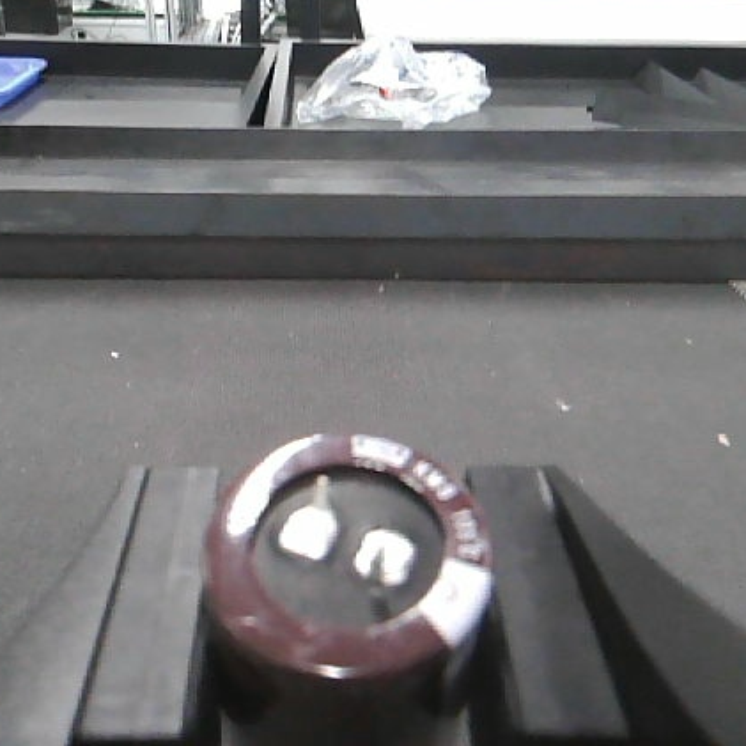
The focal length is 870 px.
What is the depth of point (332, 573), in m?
0.090
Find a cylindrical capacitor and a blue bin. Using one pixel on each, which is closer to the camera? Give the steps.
Cylindrical capacitor: at (348, 550), depth ~ 9.2 cm
Blue bin: at (0, 80), depth ~ 129.5 cm
Depths: 9.2 < 129.5
Closer: cylindrical capacitor
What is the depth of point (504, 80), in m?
1.448
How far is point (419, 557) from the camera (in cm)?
9.1
